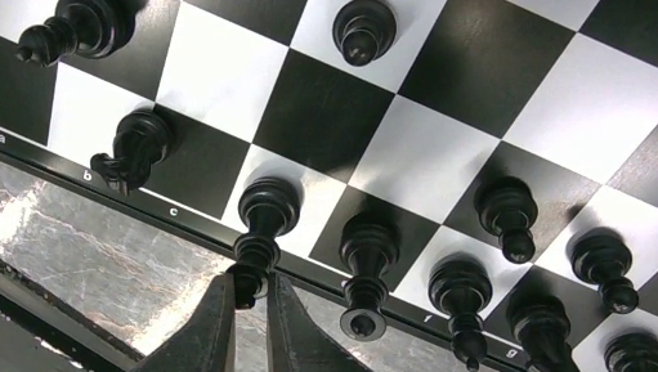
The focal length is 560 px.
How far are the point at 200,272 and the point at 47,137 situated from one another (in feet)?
0.260

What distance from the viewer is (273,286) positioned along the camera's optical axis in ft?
0.429

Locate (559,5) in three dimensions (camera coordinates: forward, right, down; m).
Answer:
(0.142, 0.054, -0.043)

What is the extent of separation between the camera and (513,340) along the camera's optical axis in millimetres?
196

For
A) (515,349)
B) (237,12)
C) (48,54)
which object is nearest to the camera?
(48,54)

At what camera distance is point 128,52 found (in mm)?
157

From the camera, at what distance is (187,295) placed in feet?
0.740

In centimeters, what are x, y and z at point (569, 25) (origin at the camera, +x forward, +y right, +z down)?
(14.4, 5.7, -3.8)

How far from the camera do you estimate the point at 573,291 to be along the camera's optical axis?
18.4 centimetres

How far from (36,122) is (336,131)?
0.320 feet

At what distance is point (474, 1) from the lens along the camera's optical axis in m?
0.143

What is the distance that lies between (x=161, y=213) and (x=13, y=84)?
6.2cm

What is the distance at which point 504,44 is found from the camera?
148 mm

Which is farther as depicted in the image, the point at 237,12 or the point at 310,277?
the point at 310,277

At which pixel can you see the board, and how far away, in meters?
[540,107], 0.155 meters

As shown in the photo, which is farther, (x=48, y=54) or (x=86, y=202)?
(x=86, y=202)

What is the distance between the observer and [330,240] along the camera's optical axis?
0.597ft
